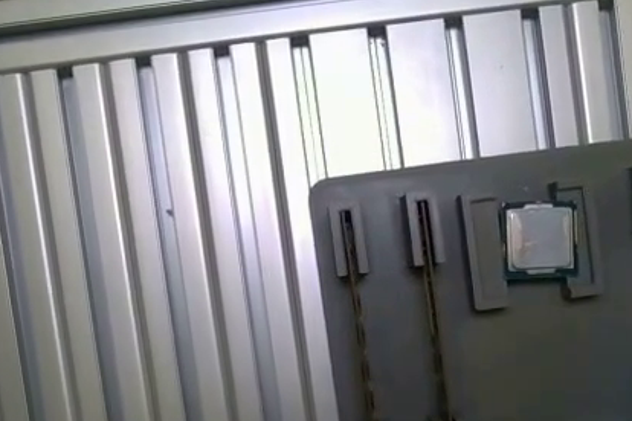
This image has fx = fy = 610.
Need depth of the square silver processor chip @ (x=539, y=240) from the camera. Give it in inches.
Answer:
11.4
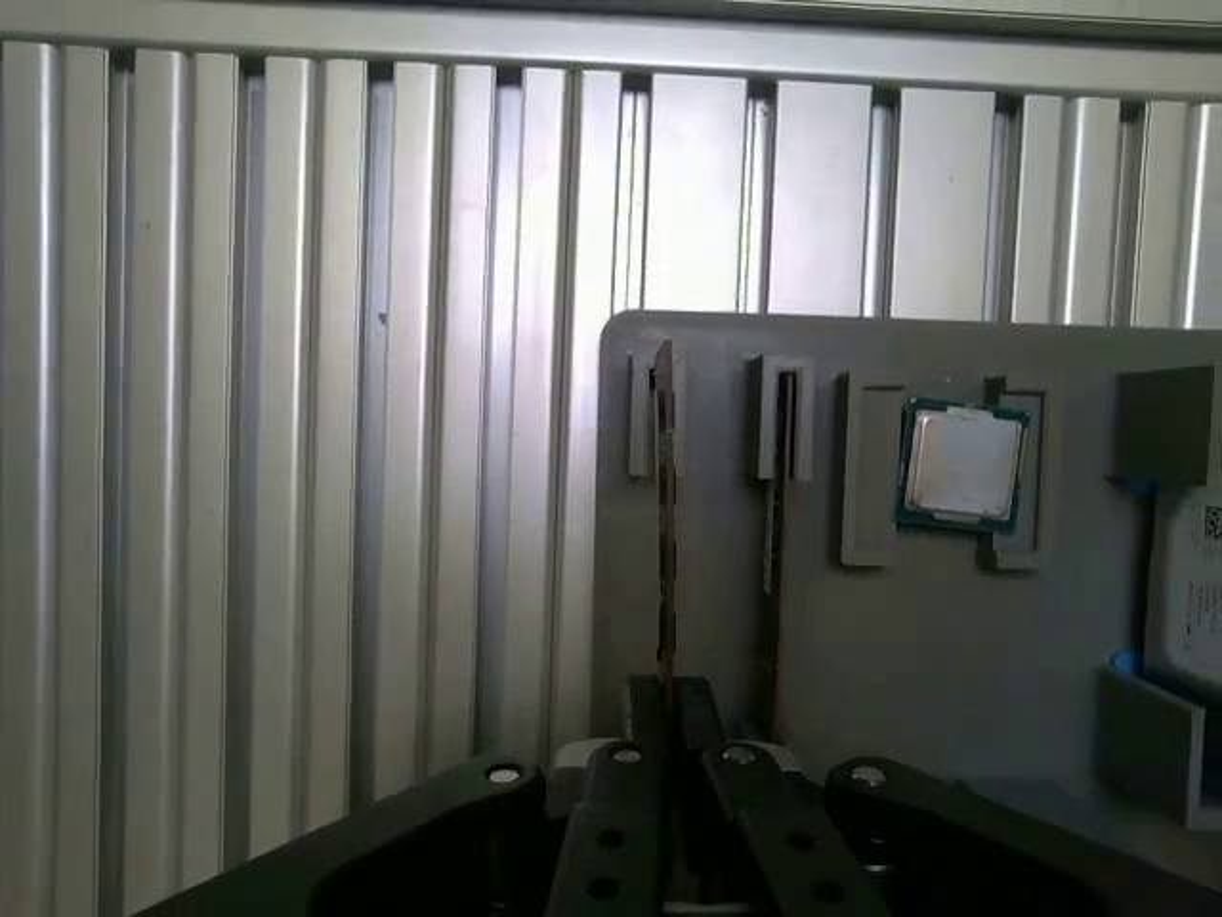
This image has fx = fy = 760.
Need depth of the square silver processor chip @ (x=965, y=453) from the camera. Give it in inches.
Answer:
8.7
